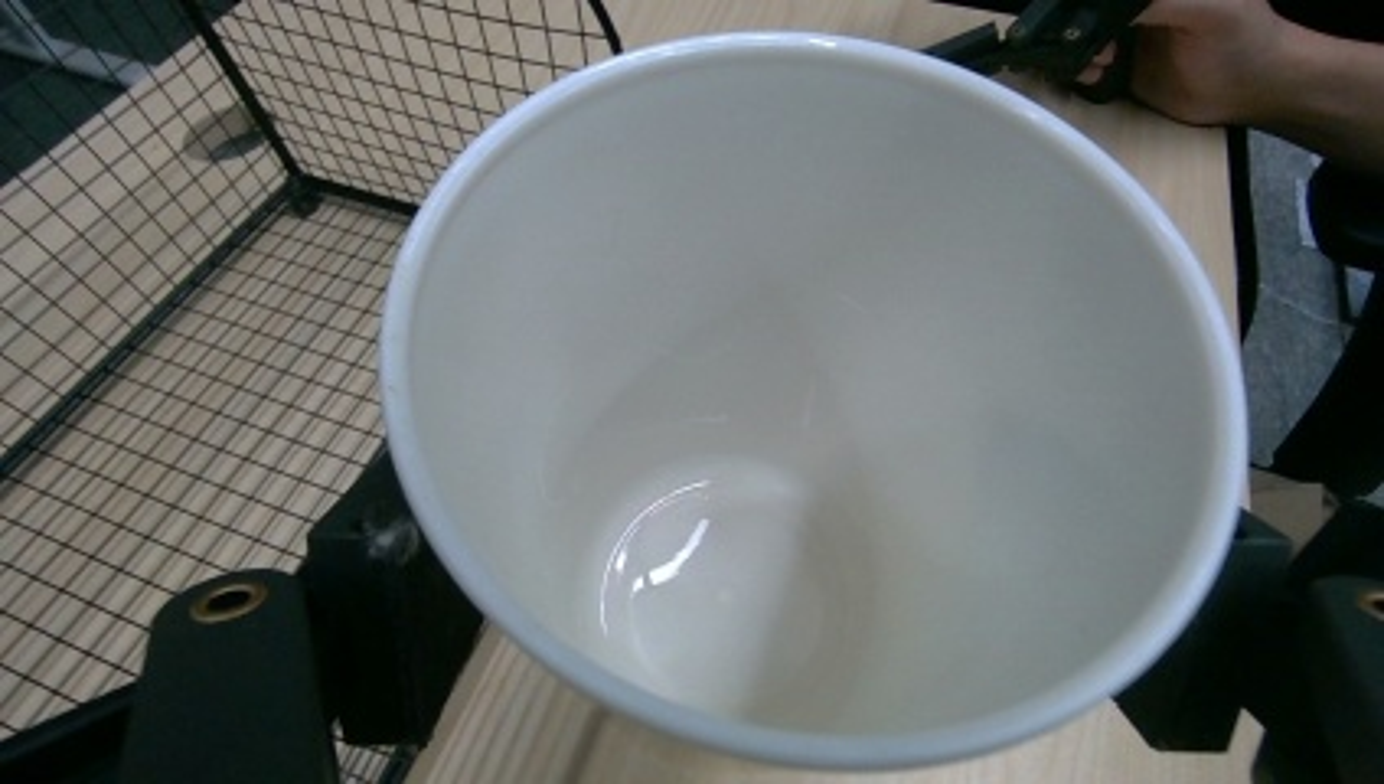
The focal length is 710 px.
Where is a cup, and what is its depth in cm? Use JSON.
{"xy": [817, 393], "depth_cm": 10.7}
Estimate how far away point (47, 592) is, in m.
0.253
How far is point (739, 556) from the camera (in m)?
0.136
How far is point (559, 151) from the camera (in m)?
0.064
